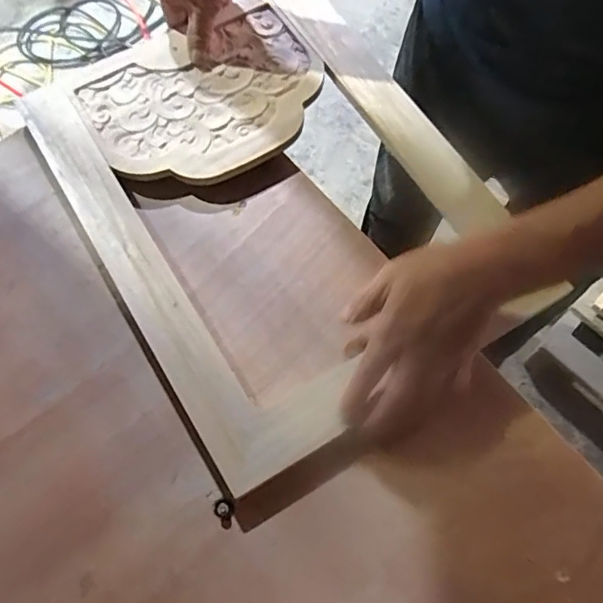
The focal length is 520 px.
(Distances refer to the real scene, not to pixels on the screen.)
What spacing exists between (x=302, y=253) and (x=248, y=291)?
0.07 metres

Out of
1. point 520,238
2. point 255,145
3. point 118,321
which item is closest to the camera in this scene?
point 520,238

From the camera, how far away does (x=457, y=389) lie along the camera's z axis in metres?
0.42

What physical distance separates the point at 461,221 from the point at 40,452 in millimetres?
445

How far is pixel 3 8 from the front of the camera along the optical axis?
1.94 metres

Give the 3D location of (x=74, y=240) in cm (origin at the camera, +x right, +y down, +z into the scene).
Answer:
(-22.9, -5.9, 53.9)

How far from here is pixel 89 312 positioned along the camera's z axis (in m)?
0.51

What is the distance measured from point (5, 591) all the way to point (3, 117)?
5.317ft

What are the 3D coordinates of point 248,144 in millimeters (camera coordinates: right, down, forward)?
(-54, -157, 556)

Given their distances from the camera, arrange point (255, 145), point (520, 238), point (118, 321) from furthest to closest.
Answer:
point (255, 145)
point (118, 321)
point (520, 238)

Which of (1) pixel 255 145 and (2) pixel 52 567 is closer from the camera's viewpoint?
(2) pixel 52 567

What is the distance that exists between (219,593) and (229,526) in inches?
2.05

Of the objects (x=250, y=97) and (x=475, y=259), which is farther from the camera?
(x=250, y=97)

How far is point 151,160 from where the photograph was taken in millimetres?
553

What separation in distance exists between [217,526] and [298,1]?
56.9 centimetres

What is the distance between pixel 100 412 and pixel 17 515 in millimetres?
105

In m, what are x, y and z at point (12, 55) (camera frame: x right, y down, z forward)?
(-0.943, -0.792, 1.814)

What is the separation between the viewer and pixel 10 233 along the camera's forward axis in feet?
1.77

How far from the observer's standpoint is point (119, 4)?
186.5 centimetres

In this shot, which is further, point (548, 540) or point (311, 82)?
point (311, 82)

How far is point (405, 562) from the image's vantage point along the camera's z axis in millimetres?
398

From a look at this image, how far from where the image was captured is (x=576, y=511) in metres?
0.42

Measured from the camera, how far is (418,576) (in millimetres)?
393
